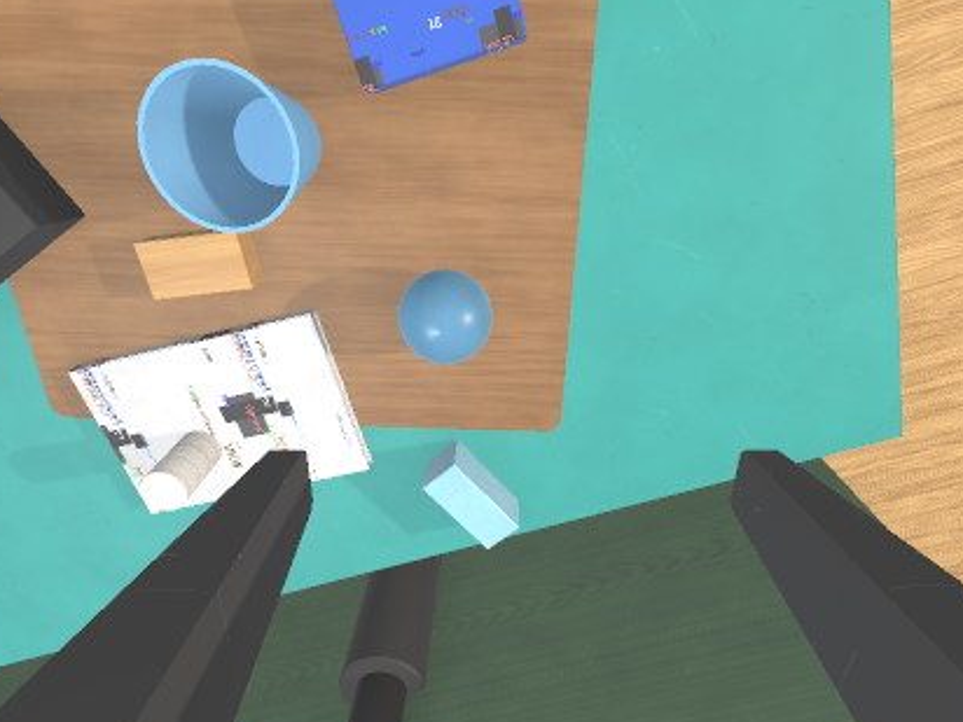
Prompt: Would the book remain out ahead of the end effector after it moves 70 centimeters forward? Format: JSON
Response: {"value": false}

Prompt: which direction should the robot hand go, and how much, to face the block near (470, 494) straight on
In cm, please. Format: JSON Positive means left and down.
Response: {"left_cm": 1.5, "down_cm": 20.7}

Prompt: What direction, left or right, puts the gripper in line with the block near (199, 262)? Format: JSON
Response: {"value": "left"}

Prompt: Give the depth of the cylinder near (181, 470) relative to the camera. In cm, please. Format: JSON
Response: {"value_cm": 45.2}

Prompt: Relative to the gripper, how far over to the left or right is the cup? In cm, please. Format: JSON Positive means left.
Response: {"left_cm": 17.3}

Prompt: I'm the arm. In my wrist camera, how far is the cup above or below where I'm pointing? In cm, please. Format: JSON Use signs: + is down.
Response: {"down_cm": -5.0}

